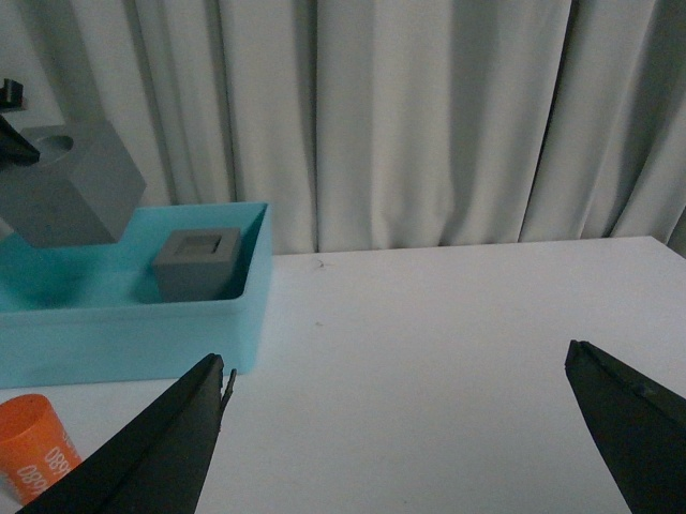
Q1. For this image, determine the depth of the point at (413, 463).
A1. 36.7 cm

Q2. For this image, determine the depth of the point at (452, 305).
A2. 55.7 cm

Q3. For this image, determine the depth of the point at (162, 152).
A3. 58.4 cm

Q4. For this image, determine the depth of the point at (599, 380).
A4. 8.9 cm

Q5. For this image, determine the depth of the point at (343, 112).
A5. 54.6 cm

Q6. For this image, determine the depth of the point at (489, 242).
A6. 69.5 cm

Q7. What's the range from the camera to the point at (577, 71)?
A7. 53.4 cm

